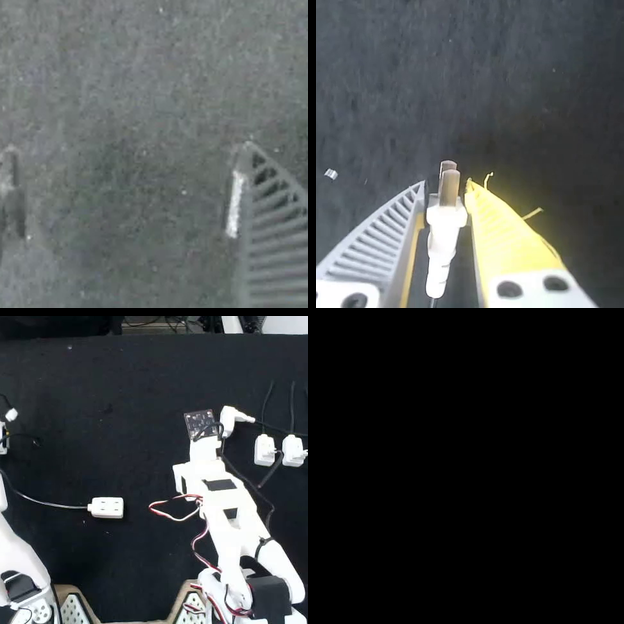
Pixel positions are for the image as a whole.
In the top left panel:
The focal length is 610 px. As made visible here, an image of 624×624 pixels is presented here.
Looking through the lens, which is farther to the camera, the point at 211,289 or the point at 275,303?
the point at 211,289

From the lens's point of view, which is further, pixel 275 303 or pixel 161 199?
pixel 161 199

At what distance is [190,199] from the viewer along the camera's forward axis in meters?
0.148

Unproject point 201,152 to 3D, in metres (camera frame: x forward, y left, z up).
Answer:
(0.149, -0.011, 0.000)

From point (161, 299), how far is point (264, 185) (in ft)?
0.142

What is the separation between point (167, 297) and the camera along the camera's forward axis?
0.147 meters

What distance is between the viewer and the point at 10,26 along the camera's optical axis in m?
0.144

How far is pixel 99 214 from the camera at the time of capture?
146mm

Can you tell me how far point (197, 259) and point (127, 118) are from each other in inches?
1.43

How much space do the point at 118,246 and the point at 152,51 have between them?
4.7 centimetres

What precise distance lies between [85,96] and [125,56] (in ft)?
0.045

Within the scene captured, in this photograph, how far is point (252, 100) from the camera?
150 millimetres

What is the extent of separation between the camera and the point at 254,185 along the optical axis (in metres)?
0.121

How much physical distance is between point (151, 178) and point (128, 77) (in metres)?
0.024

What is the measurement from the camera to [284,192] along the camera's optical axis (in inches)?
4.60

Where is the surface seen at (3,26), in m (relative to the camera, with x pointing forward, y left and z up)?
(0.144, 0.036, 0.031)

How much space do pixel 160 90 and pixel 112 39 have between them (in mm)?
17

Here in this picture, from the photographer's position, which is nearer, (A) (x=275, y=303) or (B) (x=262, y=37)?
(A) (x=275, y=303)

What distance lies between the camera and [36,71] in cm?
14.5

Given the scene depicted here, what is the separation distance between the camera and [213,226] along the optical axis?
149mm

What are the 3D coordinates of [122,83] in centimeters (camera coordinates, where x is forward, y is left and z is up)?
(14.7, 0.7, 1.7)
